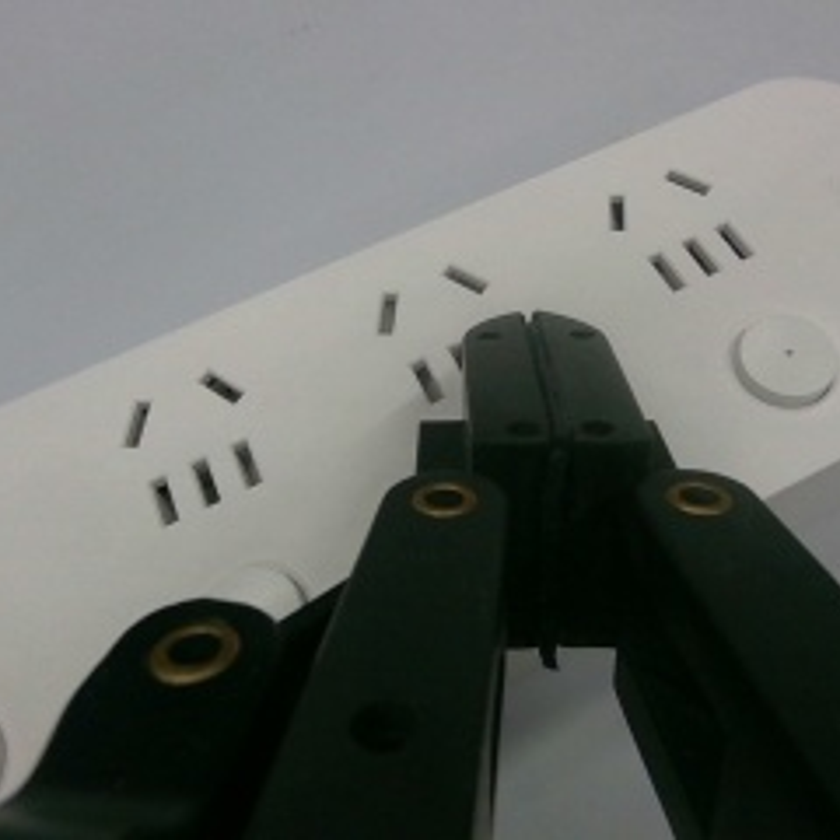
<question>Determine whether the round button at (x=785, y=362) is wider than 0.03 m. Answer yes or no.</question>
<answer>no</answer>
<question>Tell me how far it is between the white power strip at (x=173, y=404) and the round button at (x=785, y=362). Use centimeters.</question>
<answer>approximately 9.4 cm</answer>
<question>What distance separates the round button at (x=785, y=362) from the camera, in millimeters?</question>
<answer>approximately 112 mm</answer>
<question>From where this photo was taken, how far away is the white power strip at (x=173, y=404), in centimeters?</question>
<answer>approximately 11.9 cm</answer>
